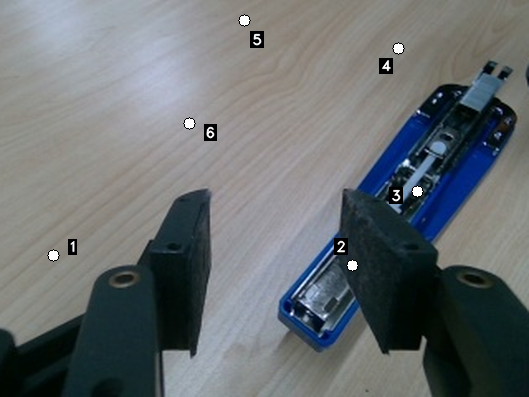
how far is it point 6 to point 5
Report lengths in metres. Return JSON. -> {"estimate_m": 0.145}
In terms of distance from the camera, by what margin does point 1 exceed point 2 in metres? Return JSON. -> {"estimate_m": 0.090}
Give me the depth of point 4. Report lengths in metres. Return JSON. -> {"estimate_m": 0.312}
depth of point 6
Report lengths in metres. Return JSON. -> {"estimate_m": 0.252}
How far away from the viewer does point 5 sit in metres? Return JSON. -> {"estimate_m": 0.336}
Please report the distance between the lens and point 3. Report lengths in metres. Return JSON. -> {"estimate_m": 0.183}
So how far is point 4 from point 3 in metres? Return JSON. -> {"estimate_m": 0.182}
